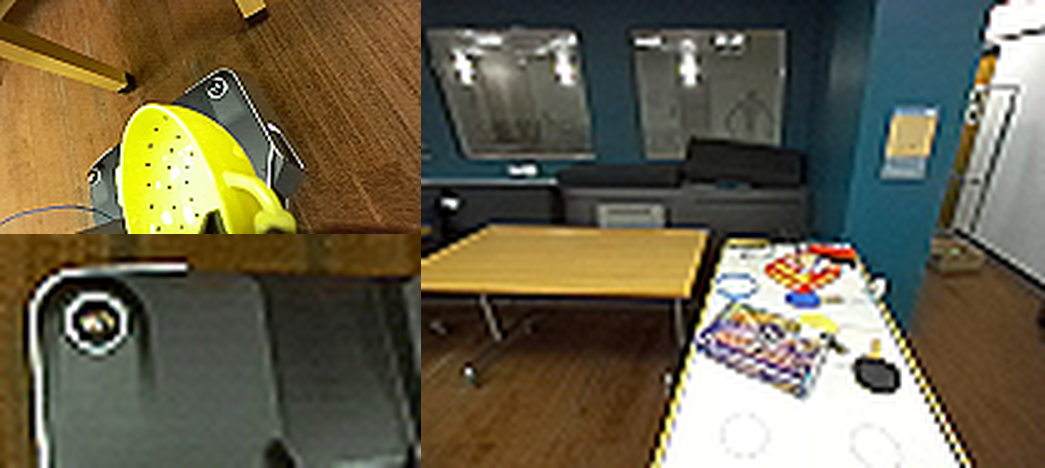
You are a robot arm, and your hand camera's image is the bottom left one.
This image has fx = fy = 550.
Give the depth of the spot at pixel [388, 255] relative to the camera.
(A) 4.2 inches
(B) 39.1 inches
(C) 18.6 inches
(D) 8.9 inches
B
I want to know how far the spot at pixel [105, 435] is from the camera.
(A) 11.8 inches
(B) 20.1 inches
B
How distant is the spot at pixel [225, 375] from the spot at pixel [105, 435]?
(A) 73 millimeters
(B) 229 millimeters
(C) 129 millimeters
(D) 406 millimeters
C
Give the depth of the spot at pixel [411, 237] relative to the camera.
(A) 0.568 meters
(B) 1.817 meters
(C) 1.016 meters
C
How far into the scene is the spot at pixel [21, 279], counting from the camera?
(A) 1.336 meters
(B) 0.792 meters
B
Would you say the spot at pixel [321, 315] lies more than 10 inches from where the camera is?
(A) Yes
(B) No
A
